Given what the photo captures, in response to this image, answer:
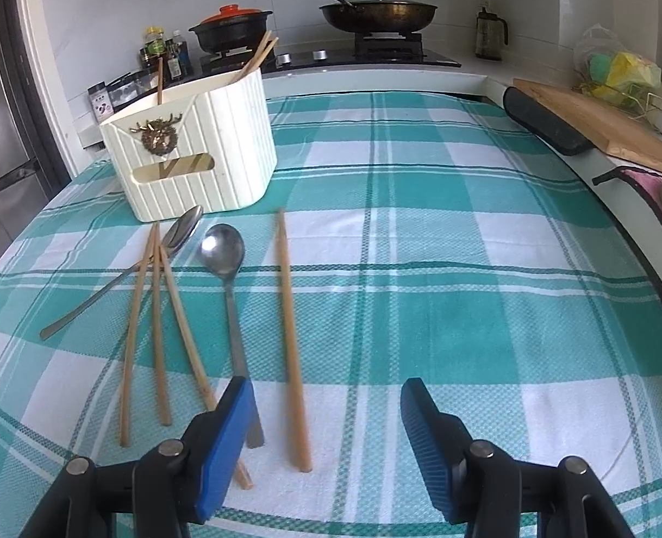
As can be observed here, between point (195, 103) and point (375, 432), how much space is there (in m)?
0.281

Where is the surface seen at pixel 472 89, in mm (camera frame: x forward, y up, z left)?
(589, 385, -298)

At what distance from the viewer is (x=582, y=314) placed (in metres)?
0.189

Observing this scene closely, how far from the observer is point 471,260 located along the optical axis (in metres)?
0.239

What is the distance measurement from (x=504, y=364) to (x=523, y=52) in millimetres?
1002

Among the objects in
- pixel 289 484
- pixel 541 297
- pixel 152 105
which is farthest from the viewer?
pixel 152 105

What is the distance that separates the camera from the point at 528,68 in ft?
2.325

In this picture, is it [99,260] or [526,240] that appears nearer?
[526,240]

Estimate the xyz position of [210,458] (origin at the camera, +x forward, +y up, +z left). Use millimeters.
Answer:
(68, -45, 29)

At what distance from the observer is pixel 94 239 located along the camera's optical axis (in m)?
0.330

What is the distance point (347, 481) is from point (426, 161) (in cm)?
34.5

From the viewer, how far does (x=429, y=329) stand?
19.8 cm

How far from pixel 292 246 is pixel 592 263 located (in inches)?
10.33

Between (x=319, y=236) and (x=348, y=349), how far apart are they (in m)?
0.114

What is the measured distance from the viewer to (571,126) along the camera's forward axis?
31.1 cm

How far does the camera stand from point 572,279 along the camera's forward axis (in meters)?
0.214

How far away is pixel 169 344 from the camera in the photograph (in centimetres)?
20.7

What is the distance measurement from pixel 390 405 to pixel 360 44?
891 mm

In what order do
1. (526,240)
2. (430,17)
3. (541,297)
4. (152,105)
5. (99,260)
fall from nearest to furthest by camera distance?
(541,297), (526,240), (99,260), (152,105), (430,17)

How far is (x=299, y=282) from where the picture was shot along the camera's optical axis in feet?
0.788

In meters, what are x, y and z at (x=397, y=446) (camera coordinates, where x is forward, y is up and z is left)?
(0.147, -0.088, -0.034)

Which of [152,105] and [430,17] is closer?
[152,105]

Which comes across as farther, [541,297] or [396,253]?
[396,253]
